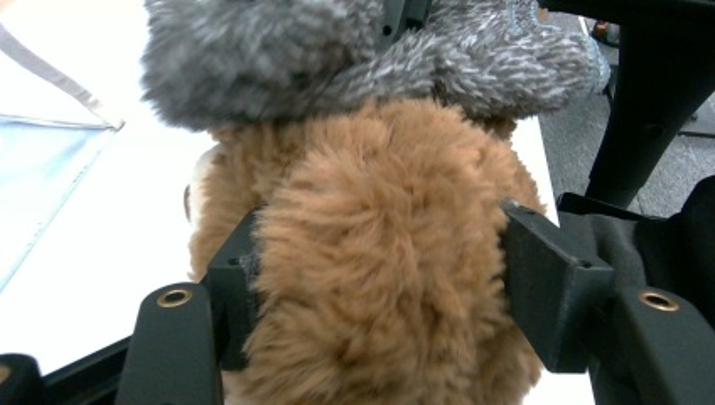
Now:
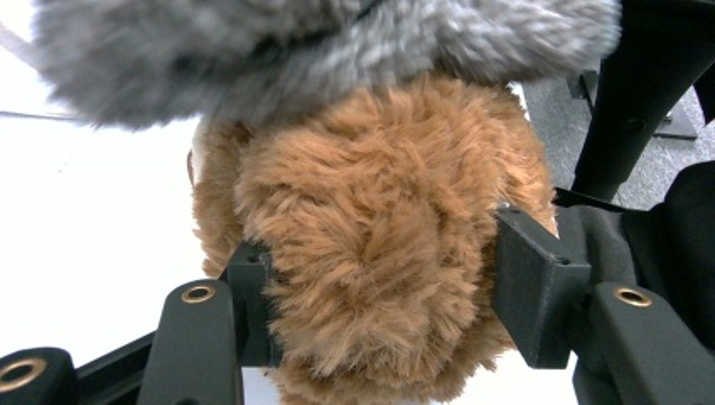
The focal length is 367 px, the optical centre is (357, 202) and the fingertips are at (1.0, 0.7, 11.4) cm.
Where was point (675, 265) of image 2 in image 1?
[689, 280]
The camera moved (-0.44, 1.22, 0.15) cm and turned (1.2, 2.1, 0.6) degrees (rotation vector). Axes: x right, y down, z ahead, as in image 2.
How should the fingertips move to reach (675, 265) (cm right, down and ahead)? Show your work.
In image 1: (689, 280)
Lens distortion: small
Without the rotation = (689, 280) rotated by (-1.2, -2.1, -0.6) degrees = (668, 282)
Disparity in y = 282 - 265 = 17 px
Pixels from centre = 282 - 202 = 80 px
Depth = (focal length * move down - pixels from centre * move ahead) / disparity = (367 * 1.22 - 80 * 0.15) / 17 = (447.74 - 12) / 17 = 435.74 / 17 = 25.6 cm
Right of the camera ≈ 22.4 cm
Down from the camera ≈ 4.5 cm
Offset = (right, down, depth) - fingertips = (22.4, 4.5, 25.6) - (1.0, 0.7, 11.4) = (21.4, 3.8, 14.2) cm
Between the fingers? no
